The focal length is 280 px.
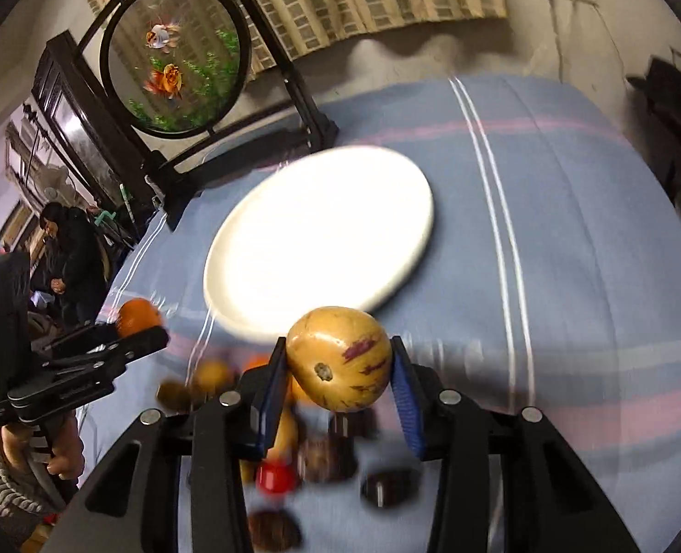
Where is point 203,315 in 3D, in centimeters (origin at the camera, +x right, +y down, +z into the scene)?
(-16.5, 4.8, 31.0)

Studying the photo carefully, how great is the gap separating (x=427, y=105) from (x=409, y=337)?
0.356 metres

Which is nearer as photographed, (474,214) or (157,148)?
(474,214)

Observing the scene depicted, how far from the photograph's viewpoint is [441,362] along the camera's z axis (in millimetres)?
183

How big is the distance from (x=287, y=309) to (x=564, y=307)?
9.28 inches

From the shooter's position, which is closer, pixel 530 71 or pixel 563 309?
pixel 563 309

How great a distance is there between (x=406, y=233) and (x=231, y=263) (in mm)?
207

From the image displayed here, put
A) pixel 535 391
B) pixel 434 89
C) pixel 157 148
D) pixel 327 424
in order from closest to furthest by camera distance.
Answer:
pixel 535 391 < pixel 327 424 < pixel 434 89 < pixel 157 148

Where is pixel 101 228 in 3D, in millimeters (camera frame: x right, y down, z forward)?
(-1659, -326, 1418)

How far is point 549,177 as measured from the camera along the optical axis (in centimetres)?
21.3

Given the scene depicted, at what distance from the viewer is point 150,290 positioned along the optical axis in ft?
1.278

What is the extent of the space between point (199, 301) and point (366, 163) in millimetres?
268

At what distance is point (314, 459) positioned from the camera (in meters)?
0.161

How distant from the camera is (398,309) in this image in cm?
22.2

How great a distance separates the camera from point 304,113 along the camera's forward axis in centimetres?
34.8

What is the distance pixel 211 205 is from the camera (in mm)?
458

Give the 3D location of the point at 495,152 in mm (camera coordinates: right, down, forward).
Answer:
(172, -137, 257)

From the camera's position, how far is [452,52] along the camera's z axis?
2.161 feet

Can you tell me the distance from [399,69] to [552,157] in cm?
80.9

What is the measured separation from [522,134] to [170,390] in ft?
1.577

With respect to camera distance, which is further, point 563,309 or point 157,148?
point 157,148

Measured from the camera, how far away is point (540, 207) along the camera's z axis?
0.668 ft

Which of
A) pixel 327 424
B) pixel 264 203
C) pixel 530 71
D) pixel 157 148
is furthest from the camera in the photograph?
pixel 157 148
